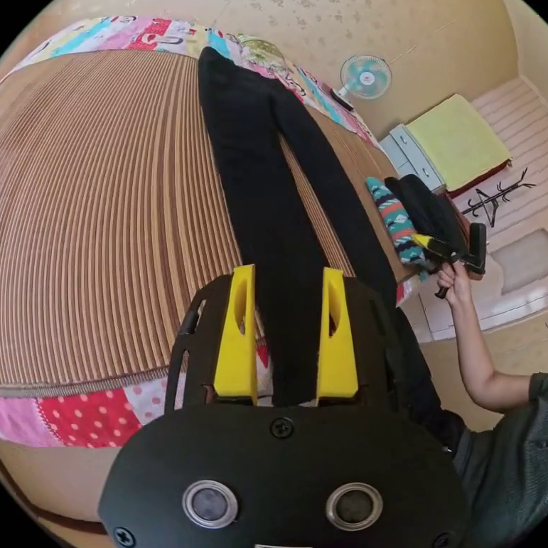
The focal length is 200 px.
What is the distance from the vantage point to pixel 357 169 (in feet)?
2.411

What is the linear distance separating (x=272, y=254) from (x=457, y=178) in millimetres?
2653

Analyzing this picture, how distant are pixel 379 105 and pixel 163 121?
8.013ft

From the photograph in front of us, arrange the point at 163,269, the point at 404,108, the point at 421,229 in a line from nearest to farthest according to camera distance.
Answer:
the point at 163,269 → the point at 421,229 → the point at 404,108

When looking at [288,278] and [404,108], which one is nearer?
[288,278]

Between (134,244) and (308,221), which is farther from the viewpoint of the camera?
(308,221)

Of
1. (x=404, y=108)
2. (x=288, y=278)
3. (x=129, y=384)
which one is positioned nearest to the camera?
(x=129, y=384)

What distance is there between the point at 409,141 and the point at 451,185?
2.374 feet

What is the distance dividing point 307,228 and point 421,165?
94.36 inches

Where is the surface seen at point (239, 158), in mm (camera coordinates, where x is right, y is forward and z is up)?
(-68, 343, 218)

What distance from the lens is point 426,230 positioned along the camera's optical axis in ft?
1.881

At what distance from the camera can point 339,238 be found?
437mm

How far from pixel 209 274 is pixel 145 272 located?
0.256 ft

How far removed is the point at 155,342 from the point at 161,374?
0.114 feet

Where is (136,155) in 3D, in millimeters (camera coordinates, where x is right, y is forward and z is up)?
(-218, 241, 182)

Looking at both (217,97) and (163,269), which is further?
(217,97)

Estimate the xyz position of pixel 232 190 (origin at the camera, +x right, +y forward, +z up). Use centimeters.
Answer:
(-6.9, 30.9, 13.6)

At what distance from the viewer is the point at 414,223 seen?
62.5cm

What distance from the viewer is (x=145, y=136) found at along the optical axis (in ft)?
0.842

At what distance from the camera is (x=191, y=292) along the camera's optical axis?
228 mm

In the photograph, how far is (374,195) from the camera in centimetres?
69.4

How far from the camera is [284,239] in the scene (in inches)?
12.84

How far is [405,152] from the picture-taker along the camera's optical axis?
5.903 ft
